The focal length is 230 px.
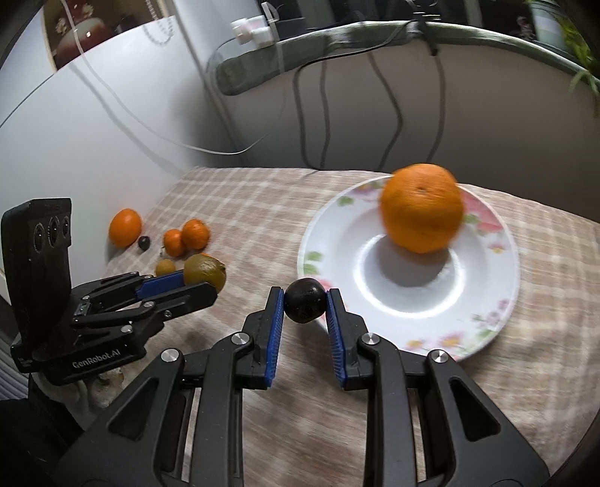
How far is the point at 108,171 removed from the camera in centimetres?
31.2

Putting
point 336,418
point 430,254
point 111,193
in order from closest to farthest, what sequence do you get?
point 336,418 → point 430,254 → point 111,193

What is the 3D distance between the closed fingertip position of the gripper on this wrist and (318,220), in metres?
0.090

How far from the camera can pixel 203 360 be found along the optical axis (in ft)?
0.227

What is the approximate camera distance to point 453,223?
144 mm

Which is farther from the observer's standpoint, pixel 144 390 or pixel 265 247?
pixel 265 247

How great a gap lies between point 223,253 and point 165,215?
204mm

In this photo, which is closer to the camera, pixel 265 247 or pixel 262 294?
pixel 262 294

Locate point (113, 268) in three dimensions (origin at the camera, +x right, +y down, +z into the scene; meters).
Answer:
(-0.344, 0.057, 0.313)

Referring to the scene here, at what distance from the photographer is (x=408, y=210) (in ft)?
0.496

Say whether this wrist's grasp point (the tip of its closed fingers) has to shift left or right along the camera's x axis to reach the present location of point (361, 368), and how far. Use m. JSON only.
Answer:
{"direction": "right", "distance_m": 0.019}

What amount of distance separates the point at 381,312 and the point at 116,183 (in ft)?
1.583

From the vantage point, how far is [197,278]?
14.9 cm

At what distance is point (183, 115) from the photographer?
423mm

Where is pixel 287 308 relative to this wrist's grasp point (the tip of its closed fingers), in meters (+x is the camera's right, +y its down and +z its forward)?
(-0.009, 0.001, -0.010)

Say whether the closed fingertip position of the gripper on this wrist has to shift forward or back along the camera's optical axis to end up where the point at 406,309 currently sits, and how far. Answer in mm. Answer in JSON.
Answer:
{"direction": "forward", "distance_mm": 25}

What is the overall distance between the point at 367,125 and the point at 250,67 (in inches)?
10.21

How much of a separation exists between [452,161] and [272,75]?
0.361m

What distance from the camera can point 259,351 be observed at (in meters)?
0.074

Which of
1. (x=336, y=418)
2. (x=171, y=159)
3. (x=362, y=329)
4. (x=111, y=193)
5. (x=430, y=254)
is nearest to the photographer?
(x=362, y=329)

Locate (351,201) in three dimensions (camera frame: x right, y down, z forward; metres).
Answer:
(0.047, -0.033, 0.213)

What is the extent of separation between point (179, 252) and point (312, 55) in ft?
1.194

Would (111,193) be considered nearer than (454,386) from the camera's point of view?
No

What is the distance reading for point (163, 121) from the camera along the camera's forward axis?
1.264ft

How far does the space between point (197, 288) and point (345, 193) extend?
0.154m

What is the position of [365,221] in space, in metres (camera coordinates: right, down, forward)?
(0.059, -0.014, 0.209)

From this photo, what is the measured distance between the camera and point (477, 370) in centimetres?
10.6
